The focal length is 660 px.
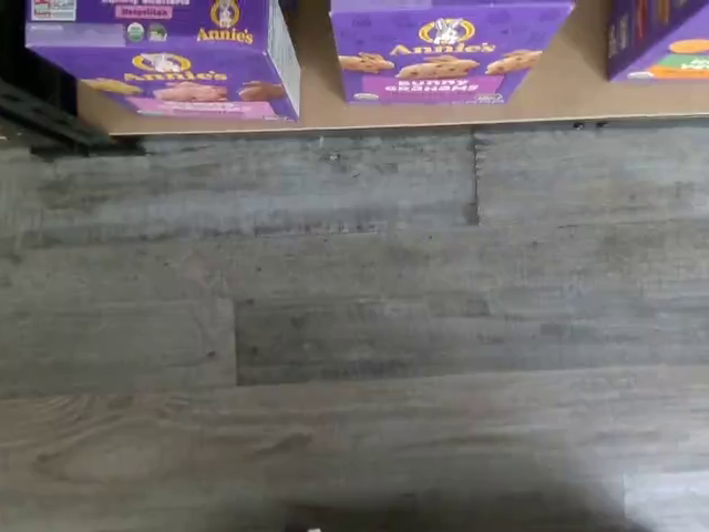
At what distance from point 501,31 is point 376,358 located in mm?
334

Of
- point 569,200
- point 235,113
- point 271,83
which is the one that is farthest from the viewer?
point 569,200

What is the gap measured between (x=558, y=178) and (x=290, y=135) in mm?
262

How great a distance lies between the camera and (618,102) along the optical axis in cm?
57.4

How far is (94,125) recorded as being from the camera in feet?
1.904

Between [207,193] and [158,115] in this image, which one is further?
[207,193]

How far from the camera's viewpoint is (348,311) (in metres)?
0.645

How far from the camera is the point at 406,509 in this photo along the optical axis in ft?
2.104

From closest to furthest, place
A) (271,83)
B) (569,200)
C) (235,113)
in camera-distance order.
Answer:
1. (271,83)
2. (235,113)
3. (569,200)

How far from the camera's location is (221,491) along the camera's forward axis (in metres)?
0.646

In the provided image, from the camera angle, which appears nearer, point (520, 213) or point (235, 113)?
point (235, 113)

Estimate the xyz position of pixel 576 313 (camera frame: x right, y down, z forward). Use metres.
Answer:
(0.203, 0.033, 0.641)

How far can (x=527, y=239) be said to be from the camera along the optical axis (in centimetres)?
64.3

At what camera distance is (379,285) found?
2.115 ft

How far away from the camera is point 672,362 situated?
640 mm

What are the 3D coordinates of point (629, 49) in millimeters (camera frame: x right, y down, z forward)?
(207, -178, 524)

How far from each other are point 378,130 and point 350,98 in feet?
0.299

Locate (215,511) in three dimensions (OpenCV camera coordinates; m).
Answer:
(-0.143, 0.224, 0.646)

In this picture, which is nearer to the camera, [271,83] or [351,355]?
[271,83]

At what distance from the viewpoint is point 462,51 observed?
0.440 metres

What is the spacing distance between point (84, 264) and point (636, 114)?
0.525 m

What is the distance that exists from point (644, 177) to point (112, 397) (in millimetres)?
553

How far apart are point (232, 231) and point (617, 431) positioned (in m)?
0.416
